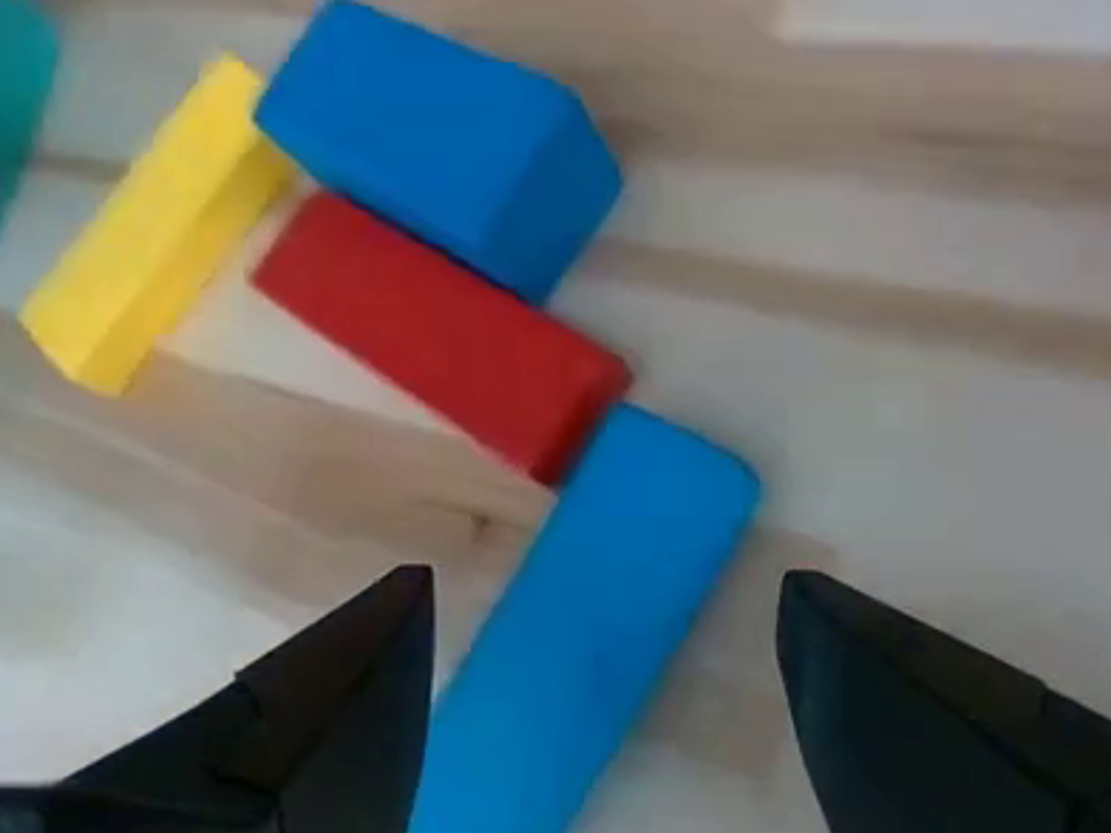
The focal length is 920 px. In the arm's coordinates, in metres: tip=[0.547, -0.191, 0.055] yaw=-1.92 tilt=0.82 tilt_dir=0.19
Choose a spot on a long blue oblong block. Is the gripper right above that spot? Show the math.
Long blue oblong block: at (585, 641)
Spot straight below the gripper: (686, 632)
Error right in the picture ≈ -0.014 m
Error up in the picture ≈ -0.001 m
Picture right, in the arm's axes = (cos(yaw), sin(yaw)) = (cos(-1.92), sin(-1.92)) = (-0.342, -0.940)
Picture up, in the arm's axes = (-sin(yaw), cos(yaw)) = (0.940, -0.342)
Move = error right × picture right + error up × picture up = -0.014 × (-0.342, -0.940) + (-0.001) × (0.940, -0.342) = (0.004, 0.014) m
New position = tip + move = (0.547, -0.191) + (0.004, 0.014) = (0.551, -0.177) m
Distance to move = √(0.004² + 0.014²) = 0.015 m
Lined up (within 0.02 m)? 0.015 < 0.02, so yes
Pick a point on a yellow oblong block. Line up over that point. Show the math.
Yellow oblong block: at (151, 222)
Spot straight below the gripper: (686, 632)
Error right in the picture ≈ -0.107 m
Error up in the picture ≈ 0.091 m
Picture right, in the arm's axes = (cos(yaw), sin(yaw)) = (cos(-1.92), sin(-1.92)) = (-0.342, -0.940)
Picture up, in the arm's axes = (-sin(yaw), cos(yaw)) = (0.940, -0.342)
Move = error right × picture right + error up × picture up = -0.107 × (-0.342, -0.940) + 0.091 × (0.940, -0.342) = (0.122, 0.069) m
New position = tip + move = (0.547, -0.191) + (0.122, 0.069) = (0.669, -0.122) m
Distance to move = √(0.122² + 0.069²) = 0.140 m
Lined up already (within 0.02 m)? 0.140 ≥ 0.02, so no
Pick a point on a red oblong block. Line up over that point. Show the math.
Red oblong block: at (437, 335)
Spot straight below the gripper: (686, 632)
Error right in the picture ≈ -0.038 m
Error up in the picture ≈ 0.052 m
Picture right, in the arm's axes = (cos(yaw), sin(yaw)) = (cos(-1.92), sin(-1.92)) = (-0.342, -0.940)
Picture up, in the arm's axes = (-sin(yaw), cos(yaw)) = (0.940, -0.342)
Move = error right × picture right + error up × picture up = -0.038 × (-0.342, -0.940) + 0.052 × (0.940, -0.342) = (0.062, 0.018) m
New position = tip + move = (0.547, -0.191) + (0.062, 0.018) = (0.609, -0.173) m
Distance to move = √(0.062² + 0.018²) = 0.065 m
Lined up already (within 0.02 m)? 0.065 ≥ 0.02, so no
